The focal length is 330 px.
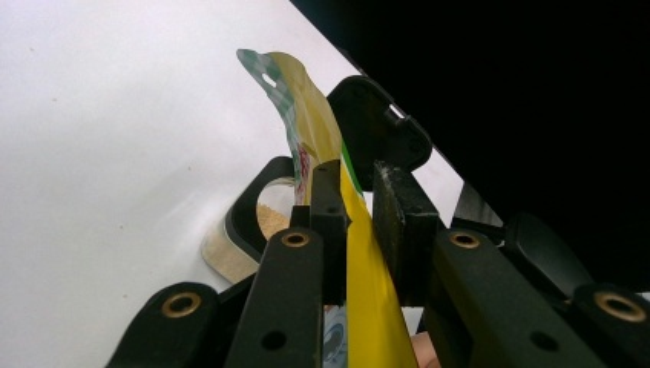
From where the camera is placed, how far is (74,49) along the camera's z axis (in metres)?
0.27

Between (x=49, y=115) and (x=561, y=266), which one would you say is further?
(x=561, y=266)

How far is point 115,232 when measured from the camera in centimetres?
23.5

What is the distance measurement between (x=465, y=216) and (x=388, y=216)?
5.297ft

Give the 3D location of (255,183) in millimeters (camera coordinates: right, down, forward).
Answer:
(-46, -1, 218)

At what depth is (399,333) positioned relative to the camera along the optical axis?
6.9cm

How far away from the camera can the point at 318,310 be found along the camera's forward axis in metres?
0.06

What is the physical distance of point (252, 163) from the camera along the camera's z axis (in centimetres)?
31.7

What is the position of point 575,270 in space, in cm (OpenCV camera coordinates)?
(31.8, 11.0, 41.9)

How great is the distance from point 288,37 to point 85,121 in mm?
255

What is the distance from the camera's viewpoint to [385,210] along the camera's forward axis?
0.09 meters

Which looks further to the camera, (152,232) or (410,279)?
(152,232)

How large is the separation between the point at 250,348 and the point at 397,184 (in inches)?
2.35

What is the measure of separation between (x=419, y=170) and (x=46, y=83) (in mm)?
397

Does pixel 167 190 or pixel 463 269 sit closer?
pixel 463 269

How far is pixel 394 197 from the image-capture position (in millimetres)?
88

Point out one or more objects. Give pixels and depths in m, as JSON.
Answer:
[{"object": "yellow packet", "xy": [361, 259], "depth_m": 0.086}, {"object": "container", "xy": [256, 223], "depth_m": 0.206}]

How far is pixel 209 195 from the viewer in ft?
0.93
